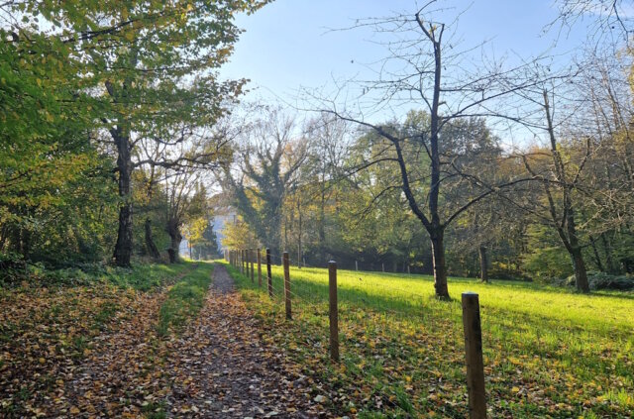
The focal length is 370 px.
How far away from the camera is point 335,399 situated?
4.38 m

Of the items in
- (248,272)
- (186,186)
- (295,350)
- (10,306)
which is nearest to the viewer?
(295,350)

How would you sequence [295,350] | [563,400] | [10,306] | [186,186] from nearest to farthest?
1. [563,400]
2. [295,350]
3. [10,306]
4. [186,186]

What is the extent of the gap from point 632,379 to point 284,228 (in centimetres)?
3251

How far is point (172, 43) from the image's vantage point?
7359 millimetres

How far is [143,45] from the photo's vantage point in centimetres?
695

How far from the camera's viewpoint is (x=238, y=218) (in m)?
49.8

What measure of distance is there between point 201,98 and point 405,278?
16534 millimetres

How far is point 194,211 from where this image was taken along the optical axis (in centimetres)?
3191

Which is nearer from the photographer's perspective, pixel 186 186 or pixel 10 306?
pixel 10 306

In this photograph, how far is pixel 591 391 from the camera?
4.61 m

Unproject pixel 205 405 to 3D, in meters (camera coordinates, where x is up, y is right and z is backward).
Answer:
(-2.30, -1.31, -4.39)

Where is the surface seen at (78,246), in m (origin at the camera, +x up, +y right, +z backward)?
(-1.53, -9.96, -15.65)

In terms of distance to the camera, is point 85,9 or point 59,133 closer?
point 85,9

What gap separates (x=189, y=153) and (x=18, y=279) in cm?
1700

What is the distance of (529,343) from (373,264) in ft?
110

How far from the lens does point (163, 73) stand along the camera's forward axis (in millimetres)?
8758

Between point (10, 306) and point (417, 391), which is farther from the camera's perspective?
point (10, 306)

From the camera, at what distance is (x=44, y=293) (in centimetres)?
945

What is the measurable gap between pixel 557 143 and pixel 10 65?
18.1 m

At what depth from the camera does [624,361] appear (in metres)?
5.72

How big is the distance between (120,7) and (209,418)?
6.16 meters

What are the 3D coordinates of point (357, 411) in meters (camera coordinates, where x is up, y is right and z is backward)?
(-2.21, 0.44, -4.09)
